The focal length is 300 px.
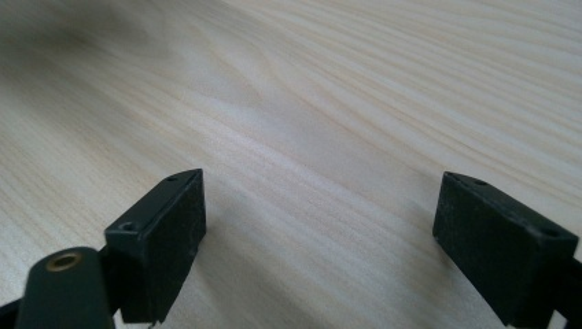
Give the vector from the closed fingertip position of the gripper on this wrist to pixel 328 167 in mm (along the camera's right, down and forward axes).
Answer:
(6, -5, 4)

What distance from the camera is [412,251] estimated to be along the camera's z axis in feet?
0.330

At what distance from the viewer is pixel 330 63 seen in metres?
0.144

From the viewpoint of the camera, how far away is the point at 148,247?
5.7 cm

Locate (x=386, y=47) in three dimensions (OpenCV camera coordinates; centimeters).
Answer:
(4.8, -5.9, 14.9)

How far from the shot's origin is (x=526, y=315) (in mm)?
60

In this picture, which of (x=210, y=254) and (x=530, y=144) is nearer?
(x=210, y=254)

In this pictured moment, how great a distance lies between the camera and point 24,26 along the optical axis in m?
0.156

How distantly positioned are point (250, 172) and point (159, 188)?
45 mm

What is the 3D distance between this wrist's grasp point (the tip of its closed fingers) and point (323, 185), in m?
0.004

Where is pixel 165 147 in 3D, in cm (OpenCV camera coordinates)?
(-5.1, -0.7, 12.0)

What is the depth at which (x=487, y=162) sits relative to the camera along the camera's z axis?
0.385ft

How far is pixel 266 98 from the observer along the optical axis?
13.3 cm

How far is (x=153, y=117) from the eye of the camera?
0.418ft

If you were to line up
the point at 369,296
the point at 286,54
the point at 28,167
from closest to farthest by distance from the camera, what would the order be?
the point at 369,296
the point at 28,167
the point at 286,54

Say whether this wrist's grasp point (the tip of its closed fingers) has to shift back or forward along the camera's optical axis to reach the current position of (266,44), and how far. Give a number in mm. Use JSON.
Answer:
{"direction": "forward", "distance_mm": 37}

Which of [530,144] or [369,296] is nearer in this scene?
[369,296]

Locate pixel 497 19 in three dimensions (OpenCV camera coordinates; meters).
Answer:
(0.112, -0.078, 0.160)

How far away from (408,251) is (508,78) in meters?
0.102

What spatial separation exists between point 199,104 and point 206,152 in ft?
0.082

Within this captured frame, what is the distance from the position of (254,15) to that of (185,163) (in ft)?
0.308

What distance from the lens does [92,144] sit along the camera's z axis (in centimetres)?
12.1

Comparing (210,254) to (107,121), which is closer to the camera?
(210,254)

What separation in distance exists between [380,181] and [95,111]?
124mm

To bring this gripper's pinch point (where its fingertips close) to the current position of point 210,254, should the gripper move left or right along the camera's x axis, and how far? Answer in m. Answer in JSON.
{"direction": "left", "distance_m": 0.036}

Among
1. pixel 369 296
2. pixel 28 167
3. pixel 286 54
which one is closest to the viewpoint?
pixel 369 296
